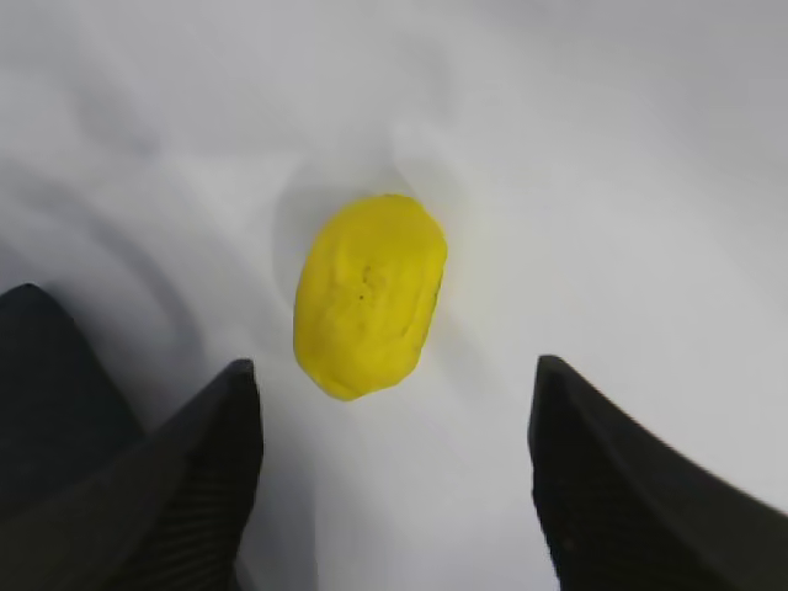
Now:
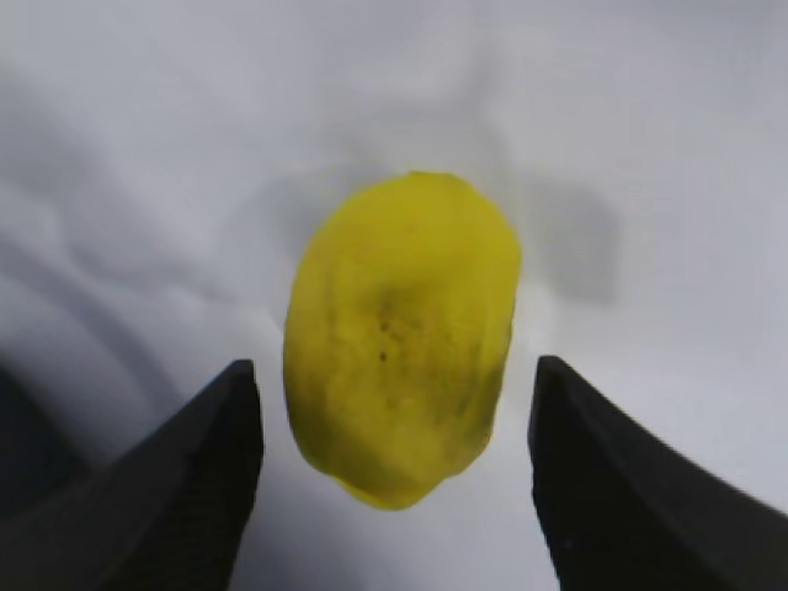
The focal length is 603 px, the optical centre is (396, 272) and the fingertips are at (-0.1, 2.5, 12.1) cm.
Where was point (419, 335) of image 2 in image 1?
[384, 286]
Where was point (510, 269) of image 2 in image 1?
[440, 254]
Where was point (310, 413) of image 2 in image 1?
[310, 327]
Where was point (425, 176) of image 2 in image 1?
[394, 198]
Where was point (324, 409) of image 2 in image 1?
[319, 325]
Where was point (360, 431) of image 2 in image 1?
[340, 341]
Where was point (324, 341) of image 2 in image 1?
[326, 285]
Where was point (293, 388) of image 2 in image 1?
[301, 308]
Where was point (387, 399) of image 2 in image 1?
[360, 323]
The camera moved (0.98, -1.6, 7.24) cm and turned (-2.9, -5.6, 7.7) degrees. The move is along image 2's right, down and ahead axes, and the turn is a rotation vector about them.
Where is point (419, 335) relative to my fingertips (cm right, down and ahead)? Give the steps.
Same point in image 1: (384, 286)
Lens distortion: small
With the camera's turn undone = (384, 286) rotated by (2.9, 5.6, -7.7) degrees = (443, 253)
Parallax in y = 253 - 335 = -82 px
Pixels from centre = 253 - 272 = -19 px
Depth = (focal length * move down - pixels from centre * move ahead) / parallax = (603 * (-1.6) - (-19) * 7.24) / (-82) = (-964.8 - (-137.56)) / (-82) = -827.24 / (-82) = 10.1 cm
Right of the camera = (x - centre x) * depth / focal length = (419 - 396) * 10.1 / 603 = 0.4 cm
Down from the camera = (y - centre y) * depth / focal length = (335 - 272) * 10.1 / 603 = 1.1 cm
From the fingertips = (right, down, depth) - fingertips = (0.4, 1.1, 10.1) - (-0.1, 2.5, 12.1) = (0.5, -1.4, -2.0) cm
Between the fingers? no
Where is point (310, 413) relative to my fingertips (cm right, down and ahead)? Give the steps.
Same point in image 1: (310, 327)
Lens distortion: small
With the camera's turn undone = (310, 327) rotated by (2.9, 5.6, -7.7) degrees = (376, 303)
Parallax in y = 303 - 413 = -110 px
Pixels from centre = 303 - 272 = 31 px
Depth = (focal length * move down - pixels from centre * move ahead) / parallax = (603 * (-1.6) - 31 * 7.24) / (-110) = (-964.8 - 224.44) / (-110) = -1189.24 / (-110) = 10.8 cm
Right of the camera = (x - centre x) * depth / focal length = (310 - 396) * 10.8 / 603 = -1.5 cm
Down from the camera = (y - centre y) * depth / focal length = (413 - 272) * 10.8 / 603 = 2.5 cm
From the fingertips = (right, down, depth) - fingertips = (-1.5, 2.5, 10.8) - (-0.1, 2.5, 12.1) = (-1.4, 0.0, -1.3) cm
Between the fingers? yes
